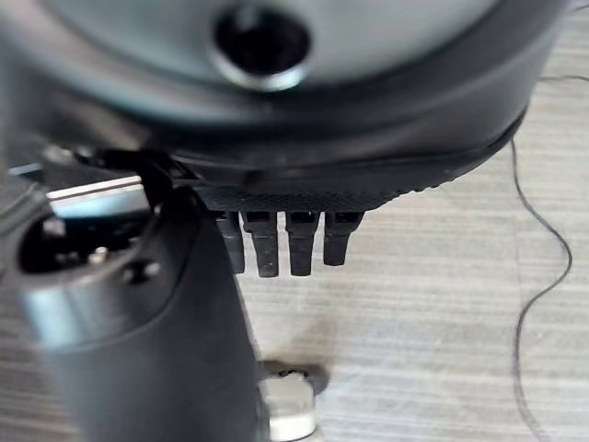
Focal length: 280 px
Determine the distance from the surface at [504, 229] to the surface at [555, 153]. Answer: 20.9 cm
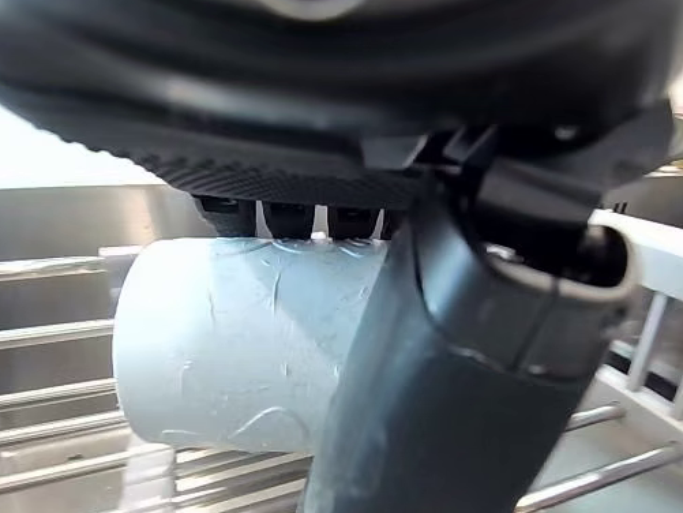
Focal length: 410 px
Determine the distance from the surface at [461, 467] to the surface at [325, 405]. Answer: 4.4 cm
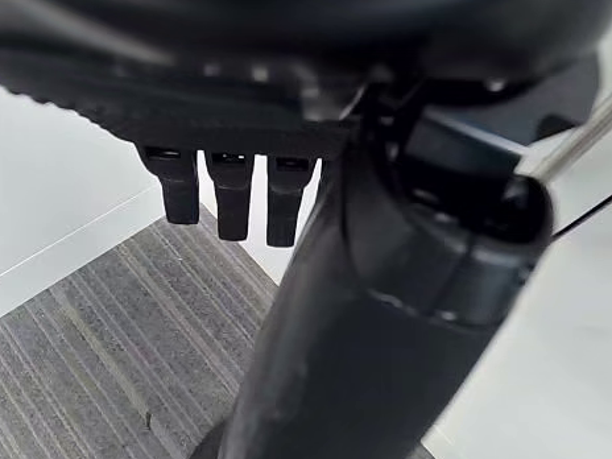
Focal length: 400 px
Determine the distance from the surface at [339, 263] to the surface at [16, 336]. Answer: 73.8 cm
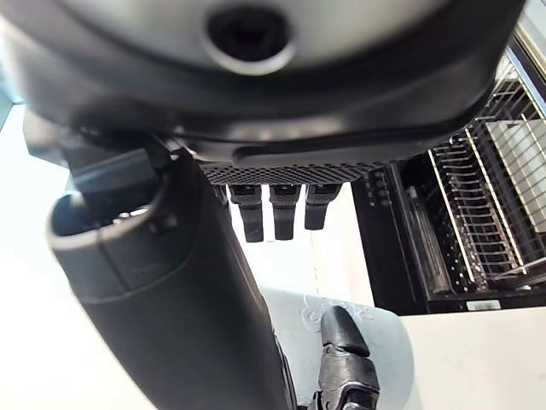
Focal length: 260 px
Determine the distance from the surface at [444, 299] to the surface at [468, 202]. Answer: 22.6 cm
